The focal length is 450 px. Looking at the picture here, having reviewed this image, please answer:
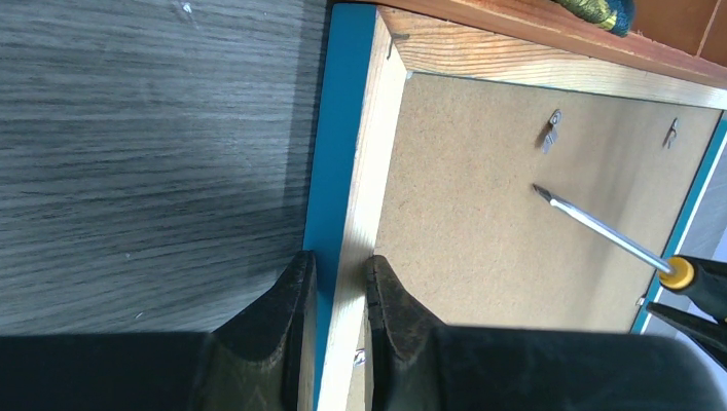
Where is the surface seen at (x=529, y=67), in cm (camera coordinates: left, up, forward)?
(-6.1, 5.1, 16.7)

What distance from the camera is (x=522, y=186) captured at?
21.6cm

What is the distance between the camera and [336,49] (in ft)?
0.417

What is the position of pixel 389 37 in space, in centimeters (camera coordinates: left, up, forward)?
(-0.7, 4.6, 12.1)

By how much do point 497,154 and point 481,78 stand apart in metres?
0.046

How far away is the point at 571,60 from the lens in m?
0.181

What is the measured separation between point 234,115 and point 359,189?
0.137ft

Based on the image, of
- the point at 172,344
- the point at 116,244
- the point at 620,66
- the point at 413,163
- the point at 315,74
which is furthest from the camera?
the point at 620,66

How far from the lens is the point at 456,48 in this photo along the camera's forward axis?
0.138 meters

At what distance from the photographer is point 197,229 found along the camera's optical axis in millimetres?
124

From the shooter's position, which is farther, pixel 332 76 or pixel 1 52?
pixel 332 76

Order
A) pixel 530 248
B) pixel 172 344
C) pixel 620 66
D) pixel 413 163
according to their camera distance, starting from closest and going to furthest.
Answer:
pixel 172 344 → pixel 413 163 → pixel 620 66 → pixel 530 248

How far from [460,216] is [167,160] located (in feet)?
0.397

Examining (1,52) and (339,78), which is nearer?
(1,52)

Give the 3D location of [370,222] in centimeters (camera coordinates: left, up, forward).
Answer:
(-0.2, -0.5, 14.3)

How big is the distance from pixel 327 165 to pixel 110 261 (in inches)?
2.57

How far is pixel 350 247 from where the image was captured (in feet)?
0.459

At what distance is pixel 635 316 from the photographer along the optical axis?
1.520 ft

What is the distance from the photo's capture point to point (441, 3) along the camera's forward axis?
0.321 ft

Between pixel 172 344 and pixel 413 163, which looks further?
pixel 413 163

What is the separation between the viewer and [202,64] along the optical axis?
10.9 cm
